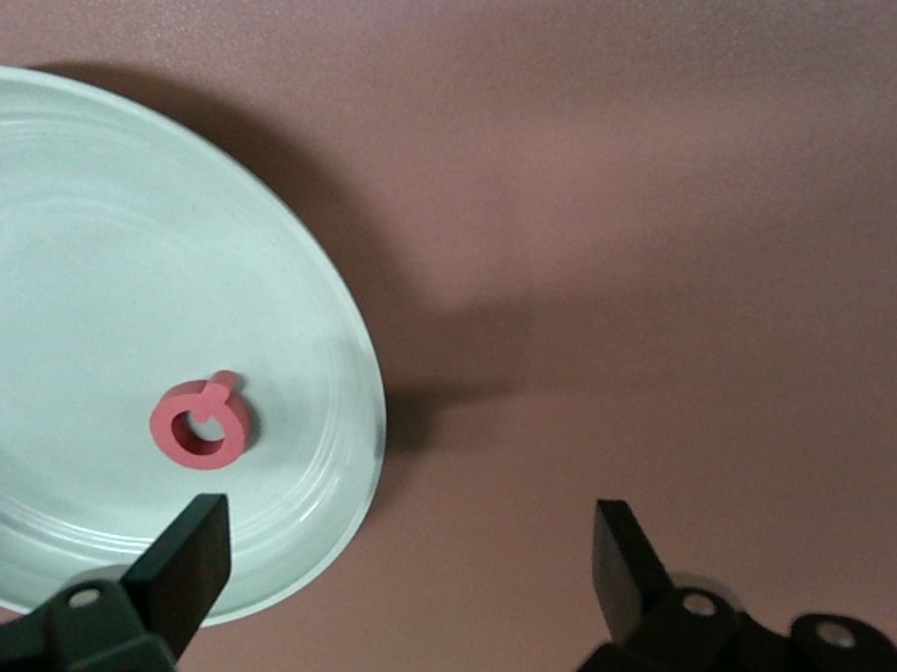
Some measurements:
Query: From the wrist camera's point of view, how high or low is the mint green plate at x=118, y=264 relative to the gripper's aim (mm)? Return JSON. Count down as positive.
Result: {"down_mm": -69}
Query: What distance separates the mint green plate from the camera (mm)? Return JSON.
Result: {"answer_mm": 197}
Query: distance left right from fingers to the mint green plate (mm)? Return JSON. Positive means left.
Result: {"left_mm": 97}
